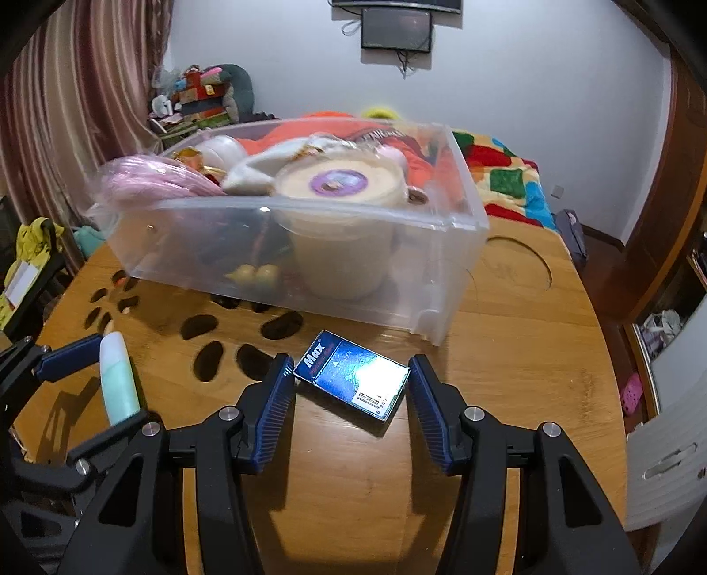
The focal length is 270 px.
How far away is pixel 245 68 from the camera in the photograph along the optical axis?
127.8 centimetres

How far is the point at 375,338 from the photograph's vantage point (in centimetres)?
14.6

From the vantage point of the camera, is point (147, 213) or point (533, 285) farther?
point (533, 285)

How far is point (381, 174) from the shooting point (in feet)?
0.422

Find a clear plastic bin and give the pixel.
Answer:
[398, 288]

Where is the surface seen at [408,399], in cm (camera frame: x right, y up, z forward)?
(2.9, -5.1, 12.3)

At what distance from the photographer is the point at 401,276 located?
113mm

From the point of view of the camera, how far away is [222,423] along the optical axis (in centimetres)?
6.9

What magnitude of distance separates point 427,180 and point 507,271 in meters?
0.104

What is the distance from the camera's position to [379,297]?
5.09 inches

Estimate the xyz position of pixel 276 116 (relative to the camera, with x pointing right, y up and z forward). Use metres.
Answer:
(-0.486, 1.200, 1.523)

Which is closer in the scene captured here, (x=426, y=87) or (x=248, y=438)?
(x=248, y=438)

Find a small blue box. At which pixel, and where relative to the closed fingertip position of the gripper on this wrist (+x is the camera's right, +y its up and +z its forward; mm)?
(354, 381), offset (1, 0, -18)

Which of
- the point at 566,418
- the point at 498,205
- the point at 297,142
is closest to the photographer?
the point at 566,418

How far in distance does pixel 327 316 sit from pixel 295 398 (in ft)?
0.171

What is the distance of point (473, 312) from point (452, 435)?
108mm

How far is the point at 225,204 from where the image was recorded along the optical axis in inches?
4.06

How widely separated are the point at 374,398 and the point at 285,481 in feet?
0.182

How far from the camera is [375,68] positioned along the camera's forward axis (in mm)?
1205
